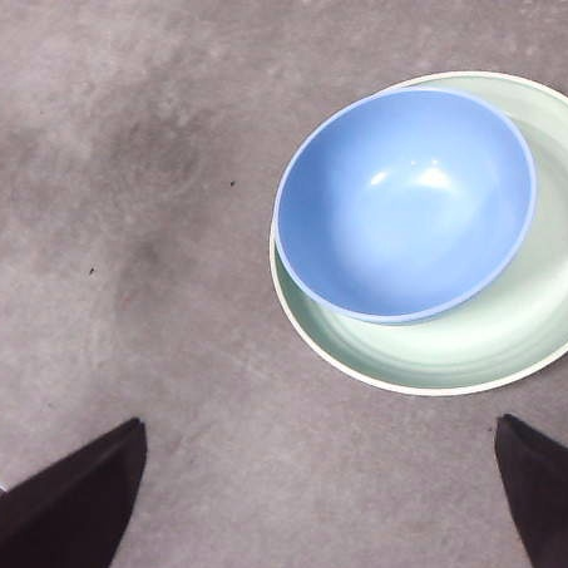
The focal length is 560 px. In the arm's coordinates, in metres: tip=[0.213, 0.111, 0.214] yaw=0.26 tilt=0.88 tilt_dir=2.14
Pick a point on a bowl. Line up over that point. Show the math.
Bowl: at (405, 202)
Going straight down, the gripper lands at: (451, 514)
Offset right in the image ≈ -0.008 m
Offset up in the image ≈ 0.182 m
Image right, in the arm's axes = (cos(yaw), sin(yaw)) = (cos(0.26), sin(0.26)) = (0.966, 0.257)
Image up, in the arm's axes = (-sin(yaw), cos(yaw)) = (-0.257, 0.966)
Move = offset right · image right + offset up · image up = -0.008 · (0.966, 0.257) + 0.182 · (-0.257, 0.966) = (-0.055, 0.174) m
New position = tip + move = (0.213, 0.111) + (-0.055, 0.174) = (0.158, 0.285) m
Distance to move = √((-0.055)² + 0.174²) = 0.182 m
Already lined up (within 0.02 m)? 0.182 ≥ 0.02, so no
